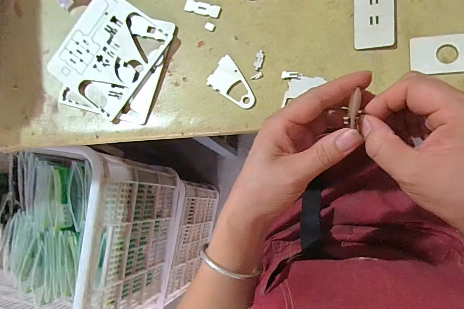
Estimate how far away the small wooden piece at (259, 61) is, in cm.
36.0
